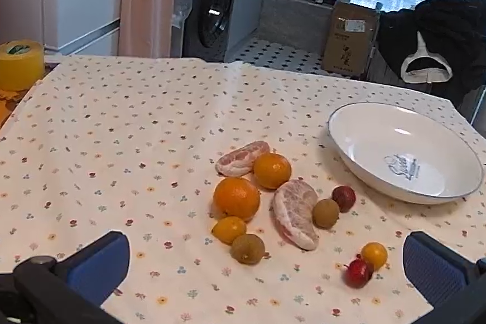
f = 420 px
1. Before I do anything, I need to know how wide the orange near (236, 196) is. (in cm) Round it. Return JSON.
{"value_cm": 4}
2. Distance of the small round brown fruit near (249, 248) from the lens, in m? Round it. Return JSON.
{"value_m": 0.34}
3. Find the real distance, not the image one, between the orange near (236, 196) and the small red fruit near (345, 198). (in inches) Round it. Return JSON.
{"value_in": 5}
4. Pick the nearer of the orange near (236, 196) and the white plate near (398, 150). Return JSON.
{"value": "orange"}
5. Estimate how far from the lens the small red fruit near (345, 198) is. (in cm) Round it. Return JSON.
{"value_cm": 42}
